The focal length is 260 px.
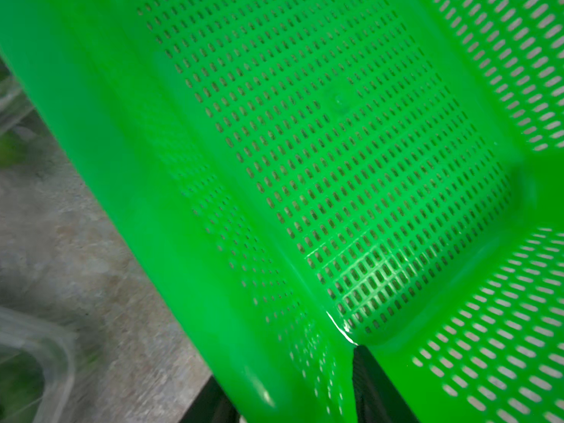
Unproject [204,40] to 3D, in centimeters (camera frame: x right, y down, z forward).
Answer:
(-5.0, -10.4, 16.9)

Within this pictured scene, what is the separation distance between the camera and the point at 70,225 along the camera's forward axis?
163mm

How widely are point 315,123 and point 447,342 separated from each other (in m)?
0.151

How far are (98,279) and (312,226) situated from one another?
0.437 feet

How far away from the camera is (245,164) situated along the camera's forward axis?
0.165 m

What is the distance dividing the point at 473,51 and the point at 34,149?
31.1 cm

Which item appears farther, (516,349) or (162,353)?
(162,353)

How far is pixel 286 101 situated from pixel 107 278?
153mm

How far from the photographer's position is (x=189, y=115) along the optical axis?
161 mm

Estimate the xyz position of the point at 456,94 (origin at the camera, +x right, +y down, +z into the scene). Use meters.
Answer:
(0.138, -0.087, 0.192)

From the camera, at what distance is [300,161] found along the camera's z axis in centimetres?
17.2

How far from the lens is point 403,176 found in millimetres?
180

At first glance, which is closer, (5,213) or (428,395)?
(428,395)

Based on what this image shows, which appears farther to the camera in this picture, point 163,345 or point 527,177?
point 527,177

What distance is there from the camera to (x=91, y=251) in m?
0.162

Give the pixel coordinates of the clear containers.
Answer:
(51,373)

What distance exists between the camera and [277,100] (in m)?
0.173

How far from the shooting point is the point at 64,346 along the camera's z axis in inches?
6.11
